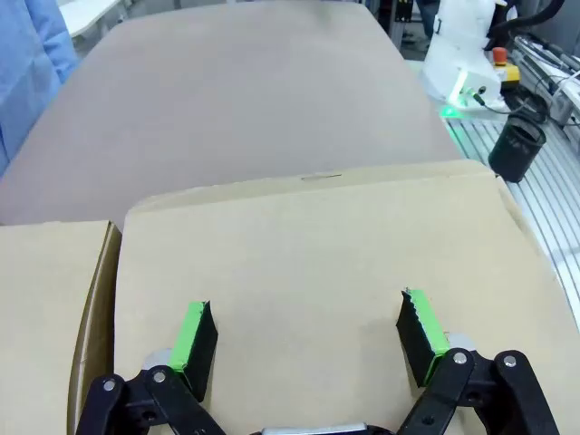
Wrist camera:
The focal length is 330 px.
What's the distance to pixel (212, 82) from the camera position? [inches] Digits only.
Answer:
16.5
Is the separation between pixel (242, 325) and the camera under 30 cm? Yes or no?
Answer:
Yes
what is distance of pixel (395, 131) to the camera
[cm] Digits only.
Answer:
35.8
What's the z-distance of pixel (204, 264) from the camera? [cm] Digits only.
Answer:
16.9
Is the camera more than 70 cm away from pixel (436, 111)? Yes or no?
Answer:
No
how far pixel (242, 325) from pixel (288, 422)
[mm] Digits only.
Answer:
50
